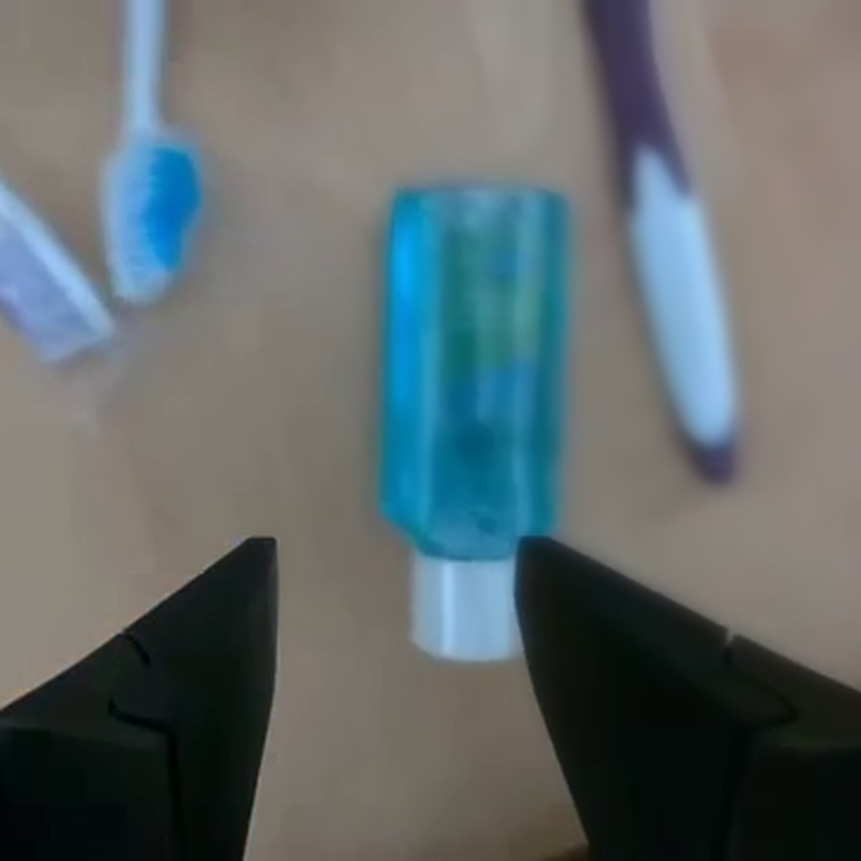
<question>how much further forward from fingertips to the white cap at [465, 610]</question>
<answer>3 cm</answer>
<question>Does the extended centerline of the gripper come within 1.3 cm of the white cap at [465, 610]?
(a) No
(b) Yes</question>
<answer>(a)</answer>
